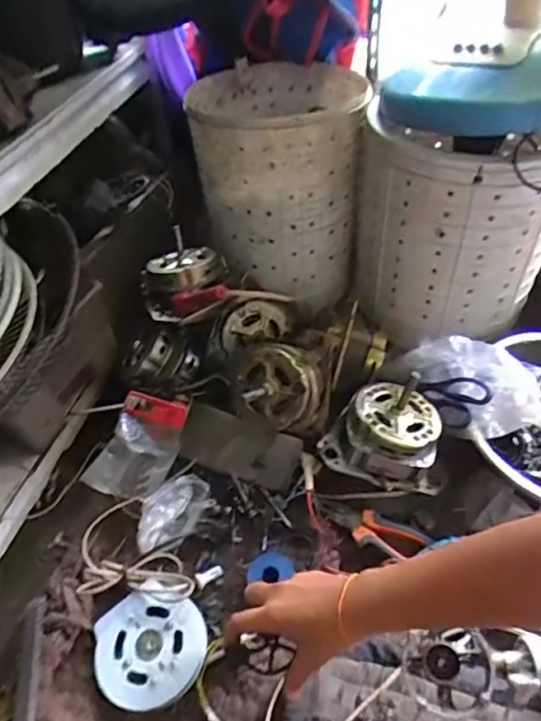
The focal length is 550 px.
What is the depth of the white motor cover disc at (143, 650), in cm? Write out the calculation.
Opposite edges: (148, 589), (148, 712)
Actual size: about 13.7 cm
Size in pixels = 712 - 589 = 123 px
Distance = focal length * actual size / size in pixels = 550 * 13.7 / 123 = 61.3 cm
